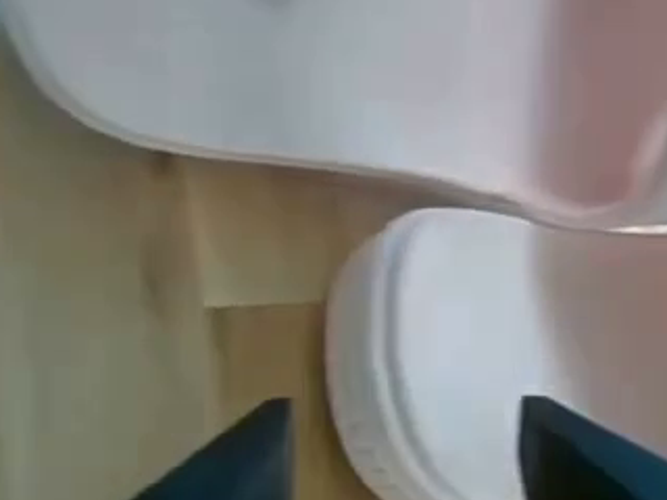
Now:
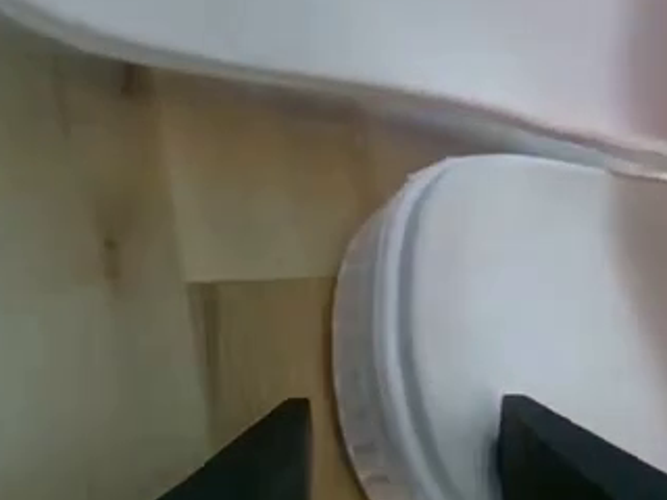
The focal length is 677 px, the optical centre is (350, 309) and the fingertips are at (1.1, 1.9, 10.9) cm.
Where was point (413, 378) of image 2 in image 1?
[396, 377]
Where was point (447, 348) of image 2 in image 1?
[418, 355]
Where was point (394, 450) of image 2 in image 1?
[381, 429]
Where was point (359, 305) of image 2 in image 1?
[352, 323]
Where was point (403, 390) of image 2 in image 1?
[388, 386]
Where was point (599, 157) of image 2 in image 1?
[519, 212]
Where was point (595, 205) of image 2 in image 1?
[521, 248]
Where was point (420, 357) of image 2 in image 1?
[400, 362]
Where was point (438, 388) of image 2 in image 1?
[414, 385]
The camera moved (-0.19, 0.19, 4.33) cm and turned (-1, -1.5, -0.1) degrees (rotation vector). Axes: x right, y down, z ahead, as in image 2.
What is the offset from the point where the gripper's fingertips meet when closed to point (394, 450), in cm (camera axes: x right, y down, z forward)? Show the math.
In image 1: (381, 429)
Lens distortion: small
With the camera's turn undone = (381, 429) rotated by (1, 1.5, 0.1) degrees = (398, 417)
Disparity in y = 417 − 450 = -33 px
Pixels from centre = 417 − 309 = 108 px
Depth = (focal length × move down − pixels from centre × move ahead) ÷ disparity = (677 × 0.19 − 108 × 4.33) ÷ (-33) = (128.63 − 467.64) ÷ (-33) = -339.01 ÷ (-33) = 10.3 cm
Right of the camera = (x − centre x) × depth ÷ focal length = (394 − 350) × 10.3 ÷ 677 = 0.7 cm
Down from the camera = (y − centre y) × depth ÷ focal length = (450 − 309) × 10.3 ÷ 677 = 2.1 cm
From the fingertips = (right, down, depth) − fingertips = (0.7, 2.1, 10.3) − (1.1, 1.9, 10.9) = (-0.4, 0.2, -0.6) cm
Is that point where the fingertips would close? yes
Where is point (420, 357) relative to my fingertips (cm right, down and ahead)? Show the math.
In image 1: (400, 362)
Lens distortion: small
With the camera's turn undone = (400, 362) rotated by (1, 1.5, 0.1) degrees = (418, 350)
Disparity in y = 350 − 357 = -7 px, too small to triangulate
Estimated depth ≈ 11.0 cm
Right of the camera = (x − centre x) × depth ÷ focal length = (420 − 350) × 11.0 ÷ 677 = 1.1 cm
Down from the camera = (y − centre y) × depth ÷ focal length = (357 − 309) × 11.0 ÷ 677 = 0.8 cm
From the fingertips = (right, down, depth) − fingertips = (1.1, 0.8, 11.0) − (1.1, 1.9, 10.9) = (0.0, -1.1, 0.1) cm
Is that point where the fingertips would close? yes
